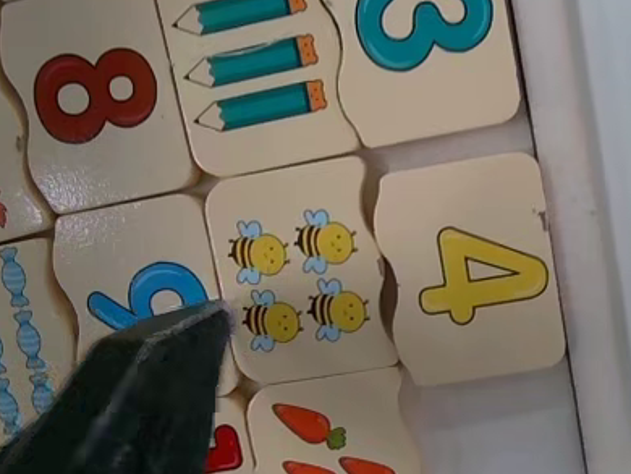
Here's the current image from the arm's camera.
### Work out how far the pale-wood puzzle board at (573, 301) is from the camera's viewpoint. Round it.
10 centimeters.

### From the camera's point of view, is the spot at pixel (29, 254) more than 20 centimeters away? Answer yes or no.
No.

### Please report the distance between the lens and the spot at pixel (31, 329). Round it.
12 centimeters.

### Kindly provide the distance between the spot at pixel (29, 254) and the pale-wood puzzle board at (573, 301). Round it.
10 centimeters.

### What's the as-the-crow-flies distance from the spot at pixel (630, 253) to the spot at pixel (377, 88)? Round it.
5 centimeters.

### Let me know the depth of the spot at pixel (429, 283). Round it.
11 centimeters.

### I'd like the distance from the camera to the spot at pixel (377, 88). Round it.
11 centimeters.

